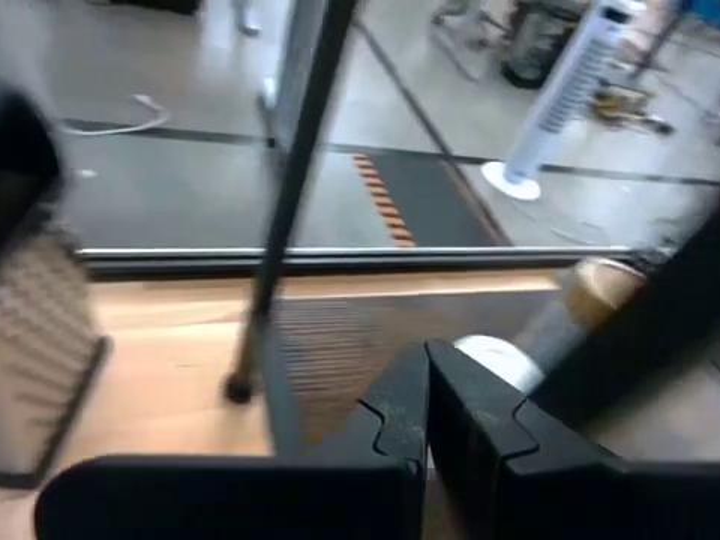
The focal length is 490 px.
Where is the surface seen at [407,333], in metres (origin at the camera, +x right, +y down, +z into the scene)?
(0.051, 0.069, 0.525)

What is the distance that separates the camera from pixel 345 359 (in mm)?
478

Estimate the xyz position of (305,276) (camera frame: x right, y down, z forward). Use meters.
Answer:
(-0.060, 0.008, 0.541)

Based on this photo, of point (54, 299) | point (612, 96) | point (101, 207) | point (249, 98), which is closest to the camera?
point (54, 299)

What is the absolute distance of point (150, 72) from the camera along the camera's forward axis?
7.470 feet

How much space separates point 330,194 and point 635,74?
3.45m

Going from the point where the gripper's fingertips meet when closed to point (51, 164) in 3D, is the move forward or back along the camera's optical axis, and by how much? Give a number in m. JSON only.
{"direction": "forward", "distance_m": 0.169}

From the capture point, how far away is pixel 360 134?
8.105 feet

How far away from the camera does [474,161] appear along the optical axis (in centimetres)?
264.1

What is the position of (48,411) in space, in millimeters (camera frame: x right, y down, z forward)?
(-214, 98, 336)

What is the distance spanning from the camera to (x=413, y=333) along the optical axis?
527mm

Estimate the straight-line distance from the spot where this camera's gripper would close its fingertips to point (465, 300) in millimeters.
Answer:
495

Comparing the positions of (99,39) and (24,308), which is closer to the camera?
(24,308)

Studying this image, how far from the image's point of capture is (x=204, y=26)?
2776mm

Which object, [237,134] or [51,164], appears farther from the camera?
[237,134]

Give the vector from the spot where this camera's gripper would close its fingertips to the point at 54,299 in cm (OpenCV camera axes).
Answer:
(-20.9, -0.1, 20.6)

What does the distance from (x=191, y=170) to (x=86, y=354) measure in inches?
63.30

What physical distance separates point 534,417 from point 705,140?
4.91 meters

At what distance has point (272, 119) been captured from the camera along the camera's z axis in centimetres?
226.1

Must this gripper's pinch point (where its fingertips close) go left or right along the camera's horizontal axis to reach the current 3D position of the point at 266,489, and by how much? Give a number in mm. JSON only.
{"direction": "left", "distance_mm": 20}

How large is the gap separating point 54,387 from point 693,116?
515.7 cm

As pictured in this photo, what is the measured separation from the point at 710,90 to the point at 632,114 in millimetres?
861

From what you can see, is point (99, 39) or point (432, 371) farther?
point (99, 39)

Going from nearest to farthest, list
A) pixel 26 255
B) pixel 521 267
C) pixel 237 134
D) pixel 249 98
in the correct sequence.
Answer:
pixel 26 255
pixel 521 267
pixel 237 134
pixel 249 98

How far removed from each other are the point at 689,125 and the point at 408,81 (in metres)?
2.66

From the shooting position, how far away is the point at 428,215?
2145 millimetres

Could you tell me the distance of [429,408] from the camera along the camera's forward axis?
0.283ft
